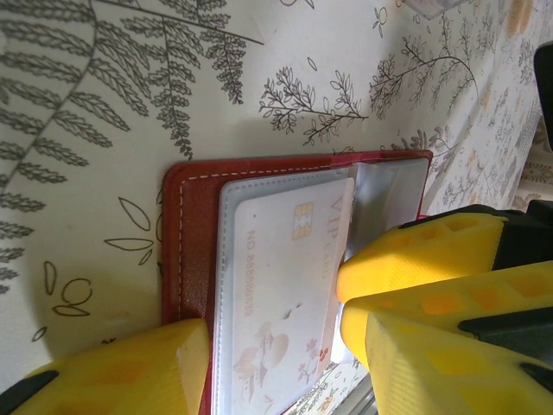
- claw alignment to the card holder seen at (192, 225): left 0.9 inches, then up 1.3 inches
